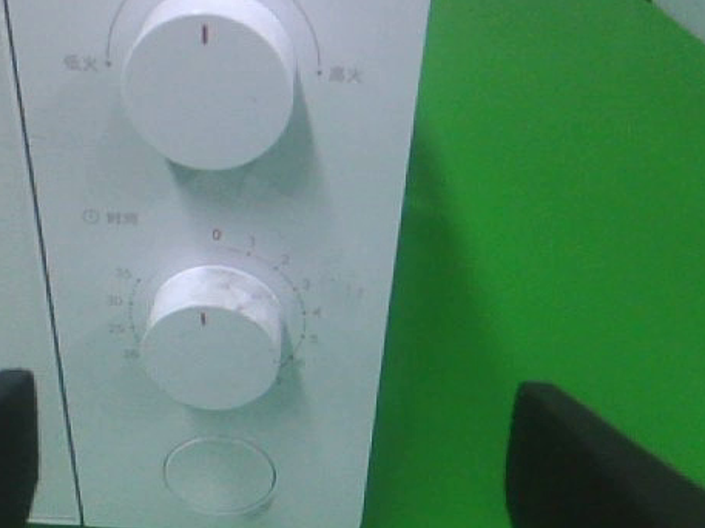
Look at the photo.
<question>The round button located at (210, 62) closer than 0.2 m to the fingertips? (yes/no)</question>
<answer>yes</answer>
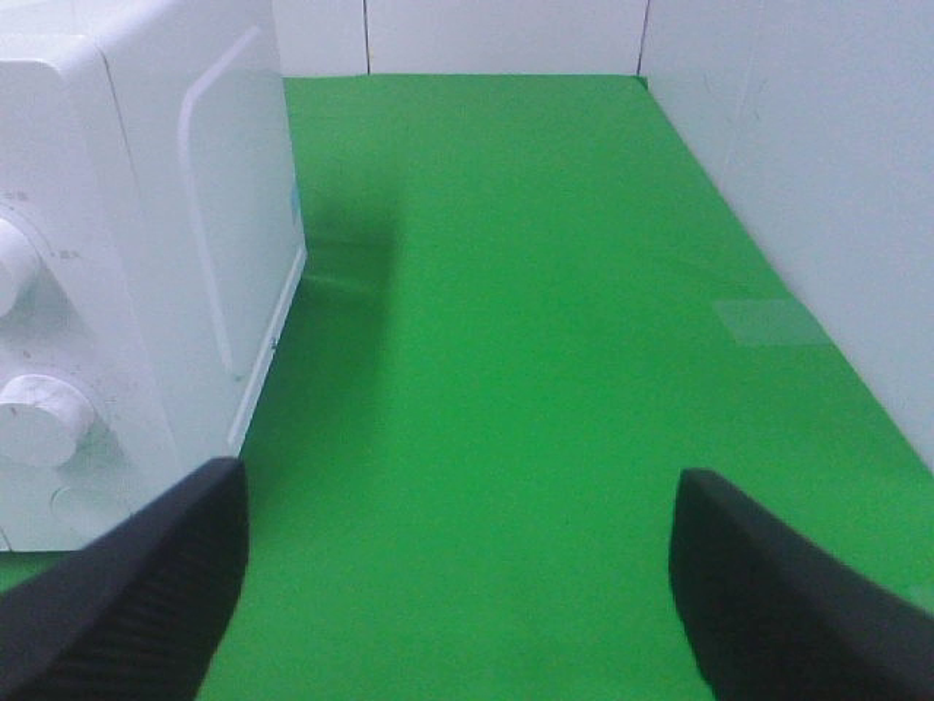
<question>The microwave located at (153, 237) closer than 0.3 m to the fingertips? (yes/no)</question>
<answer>yes</answer>
